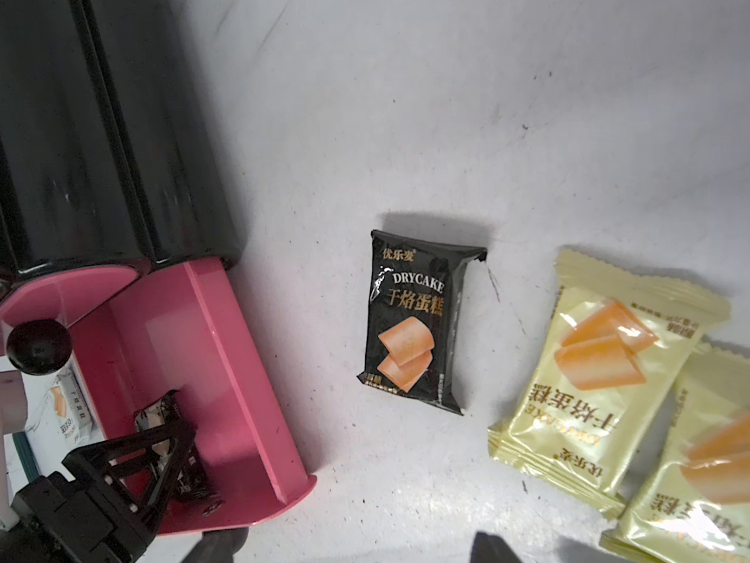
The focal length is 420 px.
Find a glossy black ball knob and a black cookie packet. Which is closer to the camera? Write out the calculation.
Glossy black ball knob: pixel (37, 342), depth ≈ 23.2 cm
Black cookie packet: pixel (419, 268), depth ≈ 18.4 cm
Compare the depths: 18.4 < 23.2
Closer: black cookie packet
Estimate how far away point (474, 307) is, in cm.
18.9
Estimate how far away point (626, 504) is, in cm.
16.1
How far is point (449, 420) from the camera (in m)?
0.20
